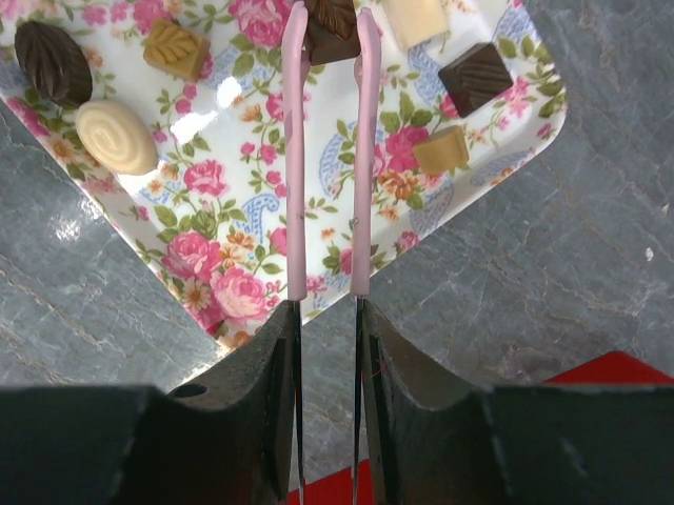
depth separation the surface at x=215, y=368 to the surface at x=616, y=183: 13.9 cm
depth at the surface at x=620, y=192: 22.9 cm
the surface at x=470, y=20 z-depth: 19.9 cm
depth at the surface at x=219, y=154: 20.0 cm
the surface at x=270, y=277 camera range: 21.5 cm
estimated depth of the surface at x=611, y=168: 22.6 cm
